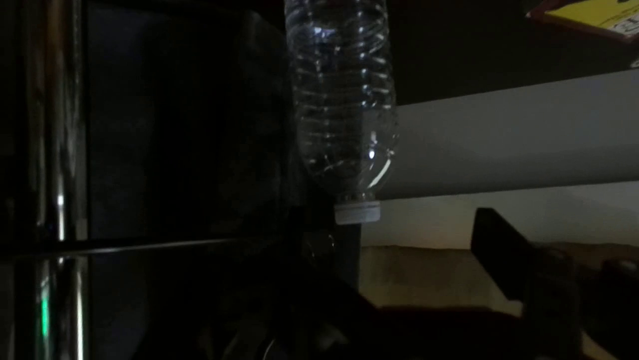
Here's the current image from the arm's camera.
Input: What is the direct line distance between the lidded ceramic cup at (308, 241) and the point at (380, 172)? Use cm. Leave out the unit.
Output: No lidded ceramic cup visible
Input: Point to the cap, then give the depth in cm.
Output: (357, 212), 20.9 cm
Input: Could you check if the point at (442, 78) is closer to the camera than 100 cm?
Output: Yes
